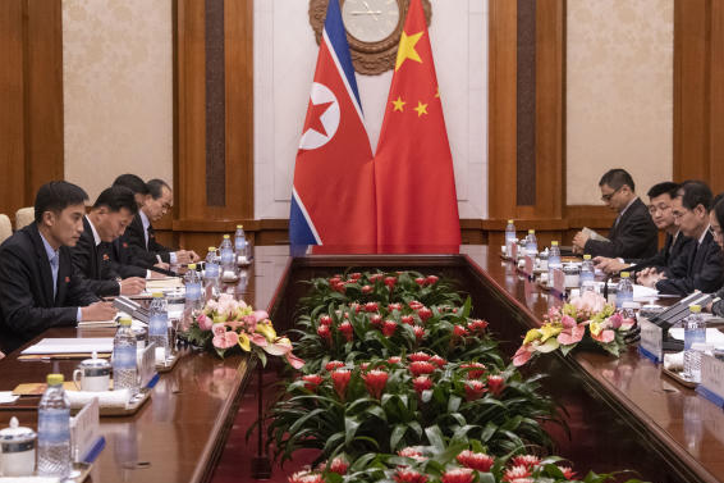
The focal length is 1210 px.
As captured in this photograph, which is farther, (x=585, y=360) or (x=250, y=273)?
(x=250, y=273)

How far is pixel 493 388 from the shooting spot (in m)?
3.47

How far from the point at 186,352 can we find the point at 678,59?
5365 millimetres

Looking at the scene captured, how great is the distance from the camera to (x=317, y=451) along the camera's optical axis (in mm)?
4894

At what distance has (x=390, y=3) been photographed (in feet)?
26.4

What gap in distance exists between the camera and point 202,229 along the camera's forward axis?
785cm

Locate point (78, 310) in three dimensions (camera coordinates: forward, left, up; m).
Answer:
(4.25, 0.98, -0.24)

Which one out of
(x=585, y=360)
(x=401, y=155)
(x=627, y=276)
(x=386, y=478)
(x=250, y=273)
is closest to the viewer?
(x=386, y=478)

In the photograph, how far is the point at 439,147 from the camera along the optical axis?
7.92 m

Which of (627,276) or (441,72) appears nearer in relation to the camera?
(627,276)

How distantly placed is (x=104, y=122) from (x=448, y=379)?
5032 millimetres

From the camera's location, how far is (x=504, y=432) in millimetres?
3225

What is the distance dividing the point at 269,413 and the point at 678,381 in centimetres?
162

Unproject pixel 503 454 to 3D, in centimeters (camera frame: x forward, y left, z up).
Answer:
(333, -39, -58)

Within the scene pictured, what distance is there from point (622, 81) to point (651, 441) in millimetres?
5780

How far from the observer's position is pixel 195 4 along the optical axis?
7.76 m

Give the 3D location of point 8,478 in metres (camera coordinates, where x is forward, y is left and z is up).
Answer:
(1.99, 0.57, -0.38)

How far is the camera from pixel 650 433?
2.59m

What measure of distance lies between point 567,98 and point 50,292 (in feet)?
14.8

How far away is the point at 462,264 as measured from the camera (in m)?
6.68

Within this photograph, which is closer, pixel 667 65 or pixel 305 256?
pixel 305 256

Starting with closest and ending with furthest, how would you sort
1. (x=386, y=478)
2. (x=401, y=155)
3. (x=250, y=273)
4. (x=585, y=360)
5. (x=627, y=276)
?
(x=386, y=478)
(x=585, y=360)
(x=627, y=276)
(x=250, y=273)
(x=401, y=155)

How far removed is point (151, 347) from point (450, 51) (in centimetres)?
524
